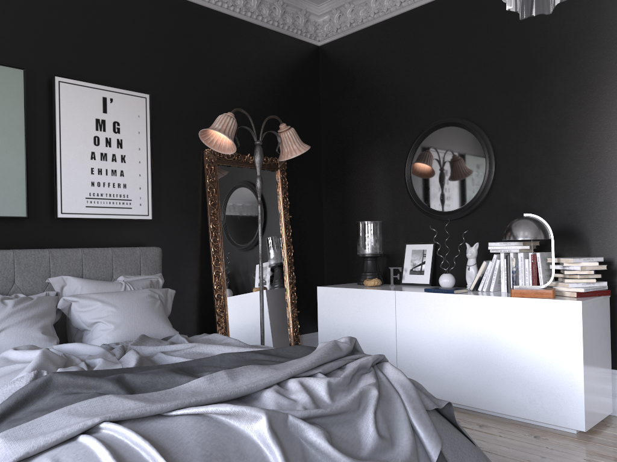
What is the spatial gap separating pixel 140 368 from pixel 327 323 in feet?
9.37

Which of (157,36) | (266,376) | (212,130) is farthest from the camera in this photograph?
(157,36)

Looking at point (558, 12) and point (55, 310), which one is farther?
point (558, 12)

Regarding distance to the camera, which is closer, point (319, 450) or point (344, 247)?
point (319, 450)

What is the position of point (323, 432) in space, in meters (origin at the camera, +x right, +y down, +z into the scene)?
(0.06, 0.72, 2.00)

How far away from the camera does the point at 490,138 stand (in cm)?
456

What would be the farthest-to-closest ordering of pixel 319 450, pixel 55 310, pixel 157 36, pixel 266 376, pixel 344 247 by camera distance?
pixel 344 247
pixel 157 36
pixel 55 310
pixel 266 376
pixel 319 450

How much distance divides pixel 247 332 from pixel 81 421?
322 centimetres

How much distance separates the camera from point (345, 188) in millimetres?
5747

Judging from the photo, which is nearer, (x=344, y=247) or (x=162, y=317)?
(x=162, y=317)

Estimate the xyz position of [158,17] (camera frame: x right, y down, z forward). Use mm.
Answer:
(-1299, -1944, 4618)

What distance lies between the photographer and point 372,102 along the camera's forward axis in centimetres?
547

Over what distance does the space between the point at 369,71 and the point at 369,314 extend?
2535mm

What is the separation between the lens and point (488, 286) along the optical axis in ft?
13.9

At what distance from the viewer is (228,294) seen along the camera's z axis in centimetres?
490

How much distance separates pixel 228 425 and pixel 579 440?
2560 mm

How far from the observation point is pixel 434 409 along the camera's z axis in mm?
2611

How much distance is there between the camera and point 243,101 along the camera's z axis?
17.2ft

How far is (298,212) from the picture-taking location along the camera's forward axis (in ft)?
18.8

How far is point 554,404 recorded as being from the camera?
3555mm

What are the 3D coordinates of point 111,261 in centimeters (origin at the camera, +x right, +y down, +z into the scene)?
(-152, 16, 411)

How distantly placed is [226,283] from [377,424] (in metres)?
2.87

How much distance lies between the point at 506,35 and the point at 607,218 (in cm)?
173
